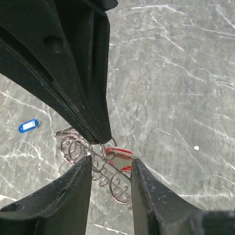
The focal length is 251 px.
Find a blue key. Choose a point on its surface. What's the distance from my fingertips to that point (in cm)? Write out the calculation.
Where the fingertips would meet: at (111, 162), depth: about 14.9 cm
Blue key: at (29, 125), depth: about 55.7 cm
Ahead = object depth - fingertip depth = 55.7 - 14.9 = 40.8 cm
Right of the fingertips: about -20.0 cm
Down from the fingertips: about -3.4 cm
Distance = sqrt(ahead^2 + right^2 + down^2) = sqrt(40.8^2 + (-20.0)^2 + (-3.4)^2) = 45.6 cm
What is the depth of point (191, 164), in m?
0.434
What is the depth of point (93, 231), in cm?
41.7
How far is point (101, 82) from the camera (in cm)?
15.7
